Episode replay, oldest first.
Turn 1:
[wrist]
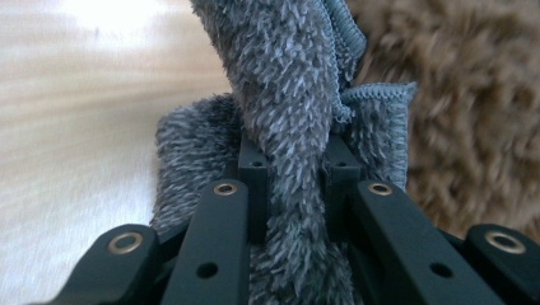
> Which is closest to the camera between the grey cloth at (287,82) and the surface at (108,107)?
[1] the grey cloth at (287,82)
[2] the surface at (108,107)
1
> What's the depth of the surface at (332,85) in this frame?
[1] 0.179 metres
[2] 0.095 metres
2
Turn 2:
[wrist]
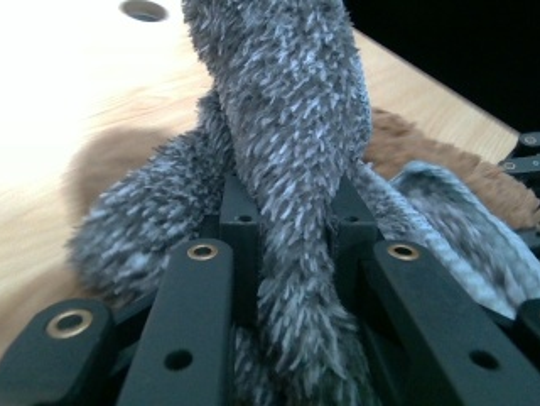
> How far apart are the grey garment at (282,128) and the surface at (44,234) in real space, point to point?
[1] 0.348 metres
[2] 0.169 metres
2
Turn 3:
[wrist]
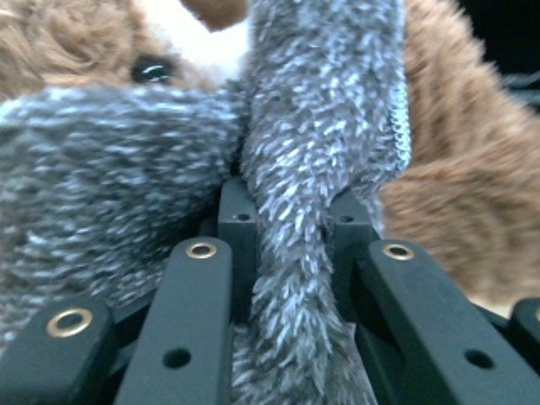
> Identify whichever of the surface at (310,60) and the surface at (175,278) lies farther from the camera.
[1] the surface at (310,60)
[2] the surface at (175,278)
1
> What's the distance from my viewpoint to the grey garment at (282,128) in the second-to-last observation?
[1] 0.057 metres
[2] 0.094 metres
2
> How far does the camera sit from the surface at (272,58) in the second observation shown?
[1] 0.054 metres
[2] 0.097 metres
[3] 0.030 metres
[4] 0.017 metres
2
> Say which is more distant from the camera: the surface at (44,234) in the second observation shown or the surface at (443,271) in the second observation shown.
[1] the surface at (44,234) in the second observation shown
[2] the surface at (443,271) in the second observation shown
1
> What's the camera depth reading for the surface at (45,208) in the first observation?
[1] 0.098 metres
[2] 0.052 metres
1
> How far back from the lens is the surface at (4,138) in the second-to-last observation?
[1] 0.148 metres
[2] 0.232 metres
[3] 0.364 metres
2
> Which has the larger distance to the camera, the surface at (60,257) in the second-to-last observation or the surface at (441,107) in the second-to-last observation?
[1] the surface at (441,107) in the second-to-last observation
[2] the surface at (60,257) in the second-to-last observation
1
